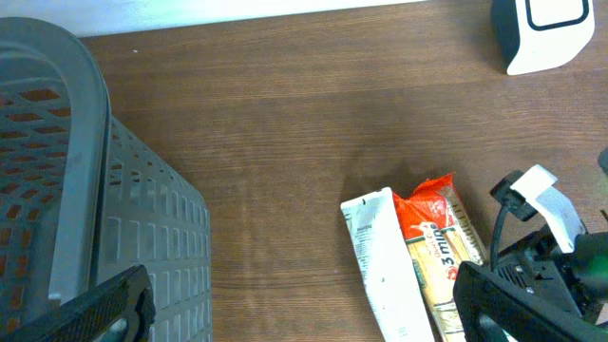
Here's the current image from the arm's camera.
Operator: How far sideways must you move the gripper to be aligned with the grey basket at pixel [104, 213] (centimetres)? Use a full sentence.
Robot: The lateral shift required before the jaws line up with the grey basket at pixel [104, 213] is 10 centimetres to the left.
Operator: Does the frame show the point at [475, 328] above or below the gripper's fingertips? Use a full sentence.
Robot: The point at [475, 328] appears below the gripper's fingertips in the frame.
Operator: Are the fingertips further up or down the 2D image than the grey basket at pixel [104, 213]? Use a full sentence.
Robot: The fingertips are further down in the 2D image.
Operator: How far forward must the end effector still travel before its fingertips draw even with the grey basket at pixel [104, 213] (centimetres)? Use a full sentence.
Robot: The gripper's remaining advance to be level with the grey basket at pixel [104, 213] is 5 centimetres.
